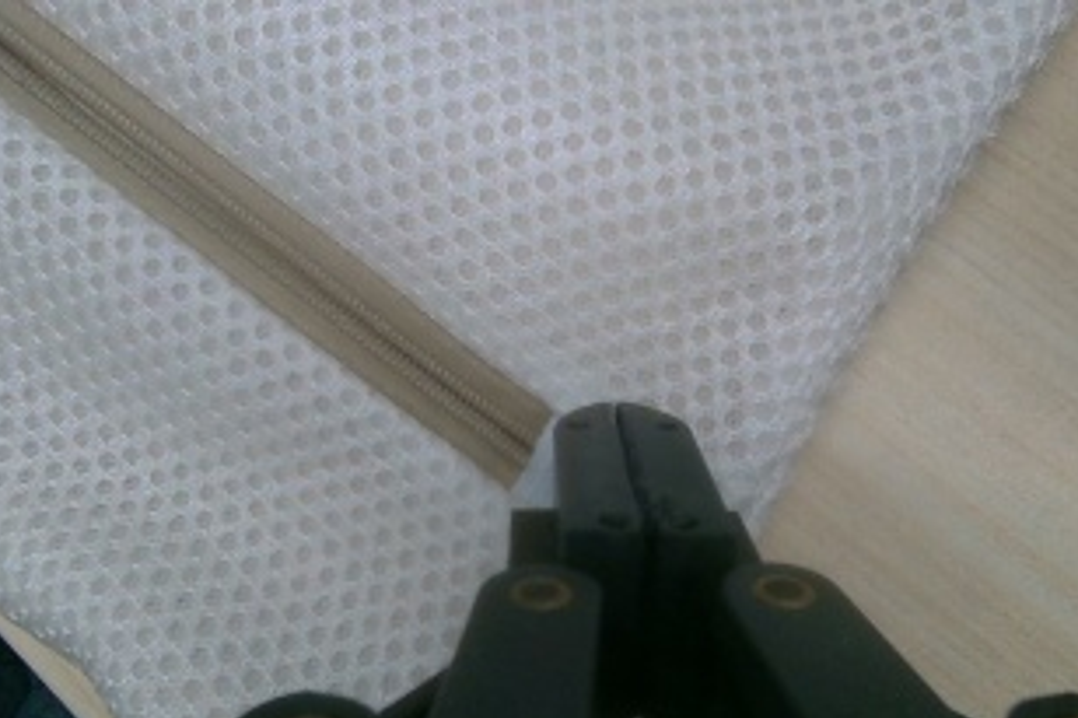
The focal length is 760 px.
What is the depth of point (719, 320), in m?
0.111
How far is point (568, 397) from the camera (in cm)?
10.3
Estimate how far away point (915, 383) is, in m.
0.110
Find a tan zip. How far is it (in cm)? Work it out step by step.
Pixel: (183, 183)
Edges: (197, 248), (250, 178)
Size in pixels = sqrt((250 - 197)^2 + (248 - 178)^2) = 88 px
Actual size: about 1.4 cm
Depth = focal length * actual size / size in pixels = 760 * 1.4 / 88 = 12.1 cm
